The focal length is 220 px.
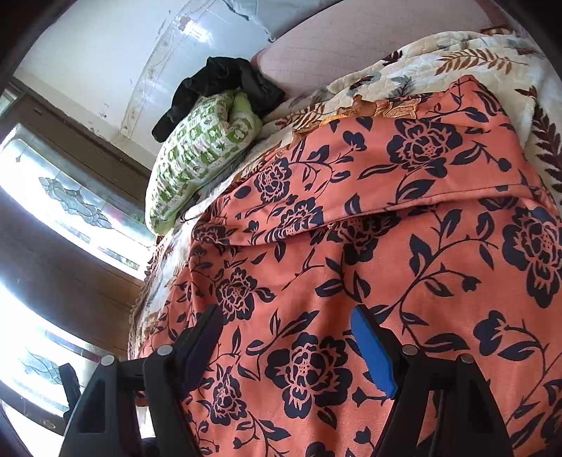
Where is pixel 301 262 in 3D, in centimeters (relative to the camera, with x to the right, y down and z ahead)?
(1.6, 1.4, 20.8)

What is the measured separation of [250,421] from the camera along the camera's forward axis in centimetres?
14.7

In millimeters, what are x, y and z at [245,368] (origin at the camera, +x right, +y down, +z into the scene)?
(-35, 108, 169)

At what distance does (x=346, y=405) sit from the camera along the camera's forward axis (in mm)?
117

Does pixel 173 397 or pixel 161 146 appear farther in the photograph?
pixel 161 146

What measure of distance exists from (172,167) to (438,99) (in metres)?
0.595

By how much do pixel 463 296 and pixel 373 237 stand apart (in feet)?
0.287

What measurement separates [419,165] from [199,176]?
0.507 m

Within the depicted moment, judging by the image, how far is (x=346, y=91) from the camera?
34.0 centimetres

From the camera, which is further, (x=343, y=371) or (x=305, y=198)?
(x=305, y=198)

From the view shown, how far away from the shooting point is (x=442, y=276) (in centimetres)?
11.7

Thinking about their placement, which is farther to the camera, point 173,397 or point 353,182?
point 353,182

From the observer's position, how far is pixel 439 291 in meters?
0.114

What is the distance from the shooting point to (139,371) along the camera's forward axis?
0.201 feet

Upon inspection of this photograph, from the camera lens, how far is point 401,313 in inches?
4.90

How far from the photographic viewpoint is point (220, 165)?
491 mm

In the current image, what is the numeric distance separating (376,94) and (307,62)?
0.209 m

